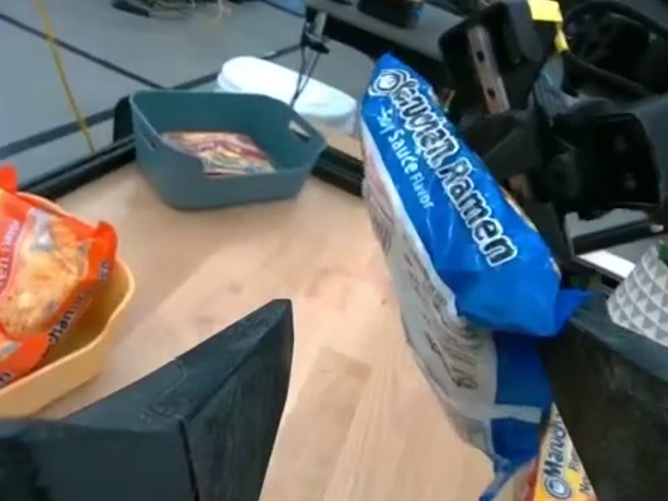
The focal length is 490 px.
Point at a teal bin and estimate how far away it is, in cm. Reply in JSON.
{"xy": [257, 116], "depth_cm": 64.8}
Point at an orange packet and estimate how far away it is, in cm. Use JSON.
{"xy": [32, 258], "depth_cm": 30.6}
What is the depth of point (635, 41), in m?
0.283
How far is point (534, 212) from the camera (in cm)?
24.5
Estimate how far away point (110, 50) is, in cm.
288.6
